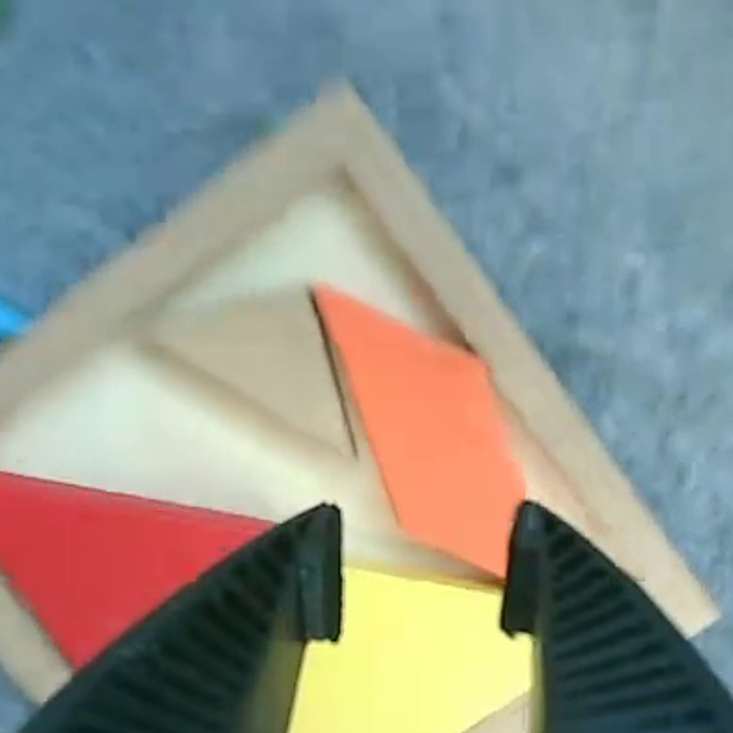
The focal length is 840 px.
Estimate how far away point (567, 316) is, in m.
0.17
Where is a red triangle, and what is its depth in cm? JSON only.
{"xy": [86, 550], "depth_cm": 16.3}
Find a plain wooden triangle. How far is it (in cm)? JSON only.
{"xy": [268, 359], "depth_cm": 16.3}
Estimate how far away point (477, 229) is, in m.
0.16
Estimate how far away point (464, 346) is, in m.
0.16
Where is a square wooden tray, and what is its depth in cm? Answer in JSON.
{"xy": [373, 159], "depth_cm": 15.5}
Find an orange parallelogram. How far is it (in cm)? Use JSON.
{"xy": [432, 417], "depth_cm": 15.8}
